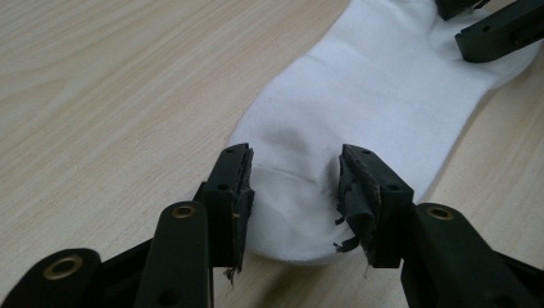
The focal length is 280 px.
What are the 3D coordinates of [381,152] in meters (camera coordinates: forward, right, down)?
(0.113, 0.044, -0.001)

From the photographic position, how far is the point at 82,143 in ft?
0.42

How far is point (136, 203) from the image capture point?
0.379 ft

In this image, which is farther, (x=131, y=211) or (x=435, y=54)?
(x=435, y=54)

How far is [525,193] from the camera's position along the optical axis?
120mm

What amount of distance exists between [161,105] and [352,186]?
101 mm

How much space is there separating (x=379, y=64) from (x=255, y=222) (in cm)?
10.5

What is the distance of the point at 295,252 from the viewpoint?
93 millimetres

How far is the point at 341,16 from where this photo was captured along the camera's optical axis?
16.1 cm

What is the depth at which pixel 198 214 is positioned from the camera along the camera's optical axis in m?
0.07

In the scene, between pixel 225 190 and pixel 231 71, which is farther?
pixel 231 71

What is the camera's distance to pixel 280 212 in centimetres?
9.5

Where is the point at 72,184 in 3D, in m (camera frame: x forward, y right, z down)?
(0.119, -0.086, 0.013)

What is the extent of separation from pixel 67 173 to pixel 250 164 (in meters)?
0.09

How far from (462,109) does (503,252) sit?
0.221ft

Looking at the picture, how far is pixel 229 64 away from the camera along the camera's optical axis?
5.91 inches
